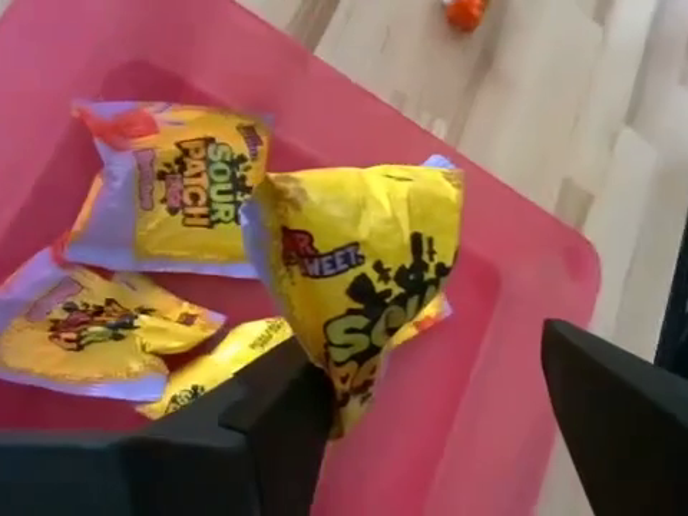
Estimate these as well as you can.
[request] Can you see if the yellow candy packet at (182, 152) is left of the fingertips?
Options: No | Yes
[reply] Yes
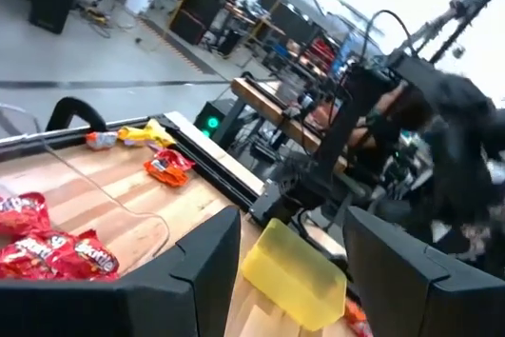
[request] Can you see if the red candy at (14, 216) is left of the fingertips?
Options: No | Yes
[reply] Yes
